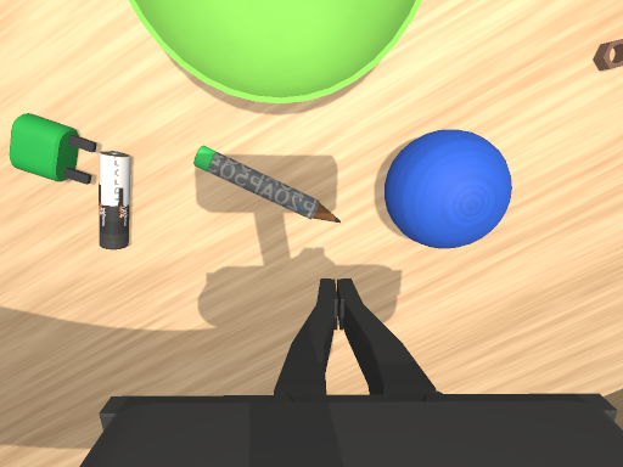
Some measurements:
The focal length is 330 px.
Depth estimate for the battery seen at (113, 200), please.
Around 221 mm.
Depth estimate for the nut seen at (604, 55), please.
Around 211 mm.
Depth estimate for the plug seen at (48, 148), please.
Around 204 mm.
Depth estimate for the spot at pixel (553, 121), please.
Around 231 mm.
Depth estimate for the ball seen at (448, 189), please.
Around 173 mm.
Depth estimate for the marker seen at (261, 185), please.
Around 224 mm.
